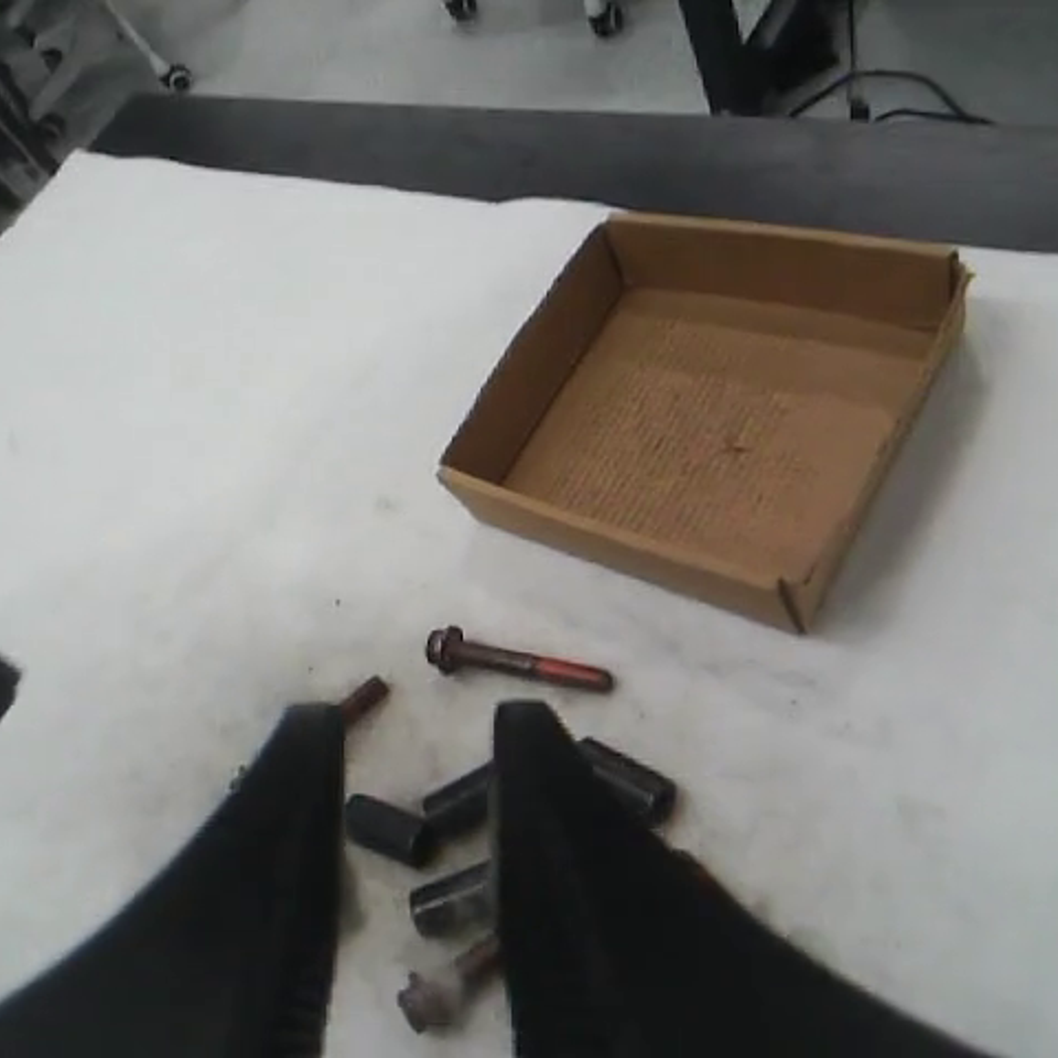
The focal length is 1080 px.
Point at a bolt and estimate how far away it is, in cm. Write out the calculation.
Position in the image: (452, 651)
Opposite edges: (426, 647), (601, 668)
Size in the image = √((601 - 426)² + (668 - 647)²) = 176 px
True size ≈ 7.0 cm
Distance = focal length × true size / size in the image = 1080 × 7.0 / 176 = 43.0 cm
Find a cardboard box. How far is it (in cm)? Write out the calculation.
Position in the image: (693, 417)
Opposite edges: (613, 566), (786, 229)
Size in the image = √((786 - 613)² + (566 - 229)²) = 379 px
True size ≈ 15.5 cm
Distance = focal length × true size / size in the image = 1080 × 15.5 / 379 = 44.2 cm
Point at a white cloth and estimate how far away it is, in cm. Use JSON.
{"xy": [159, 439], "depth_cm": 60.1}
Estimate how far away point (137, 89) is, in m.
2.60
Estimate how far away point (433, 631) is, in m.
0.45
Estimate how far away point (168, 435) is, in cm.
60.0
